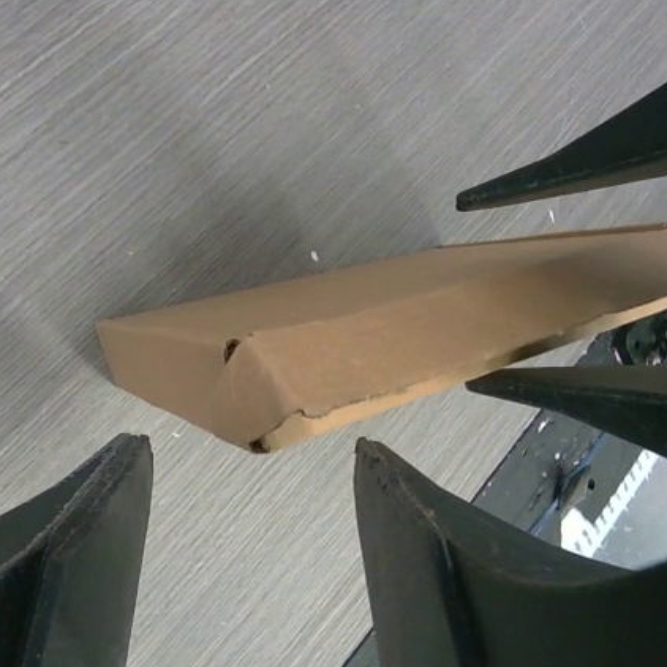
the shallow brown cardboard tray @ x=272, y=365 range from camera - 13.7 cm
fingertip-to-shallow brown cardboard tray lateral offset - 0.5 cm to the right
